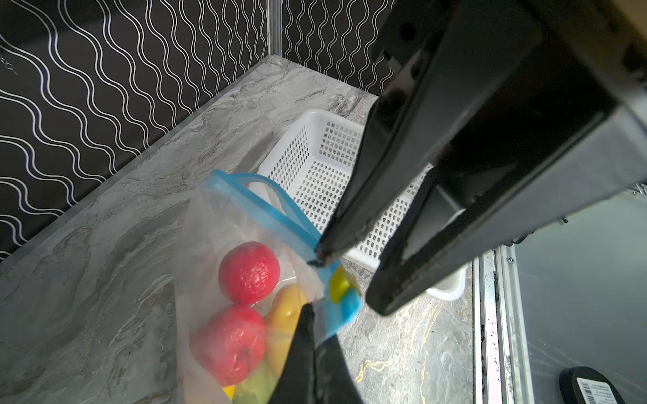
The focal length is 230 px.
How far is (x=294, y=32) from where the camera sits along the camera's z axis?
0.785 metres

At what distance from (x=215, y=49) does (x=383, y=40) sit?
25.98 inches

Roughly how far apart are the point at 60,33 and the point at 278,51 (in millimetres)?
620

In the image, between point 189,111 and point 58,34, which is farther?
point 189,111

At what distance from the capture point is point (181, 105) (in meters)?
0.571

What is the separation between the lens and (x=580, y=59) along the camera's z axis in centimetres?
5.7

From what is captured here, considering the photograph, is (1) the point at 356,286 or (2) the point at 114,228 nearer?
(1) the point at 356,286

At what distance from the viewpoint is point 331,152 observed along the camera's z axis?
530mm

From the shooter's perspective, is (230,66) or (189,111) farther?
(230,66)

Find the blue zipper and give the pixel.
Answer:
[266, 209]

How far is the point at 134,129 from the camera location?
0.484 metres

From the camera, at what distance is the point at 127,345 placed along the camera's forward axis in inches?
12.22

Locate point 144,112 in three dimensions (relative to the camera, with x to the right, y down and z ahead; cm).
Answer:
(-37.6, -15.4, 49.0)

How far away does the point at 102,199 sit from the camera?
16.47 inches

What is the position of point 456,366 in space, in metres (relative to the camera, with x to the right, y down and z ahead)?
(0.217, 0.262, 0.356)

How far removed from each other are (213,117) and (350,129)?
355 mm

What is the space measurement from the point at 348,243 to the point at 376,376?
368 millimetres

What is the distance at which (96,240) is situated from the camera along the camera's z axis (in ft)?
1.242
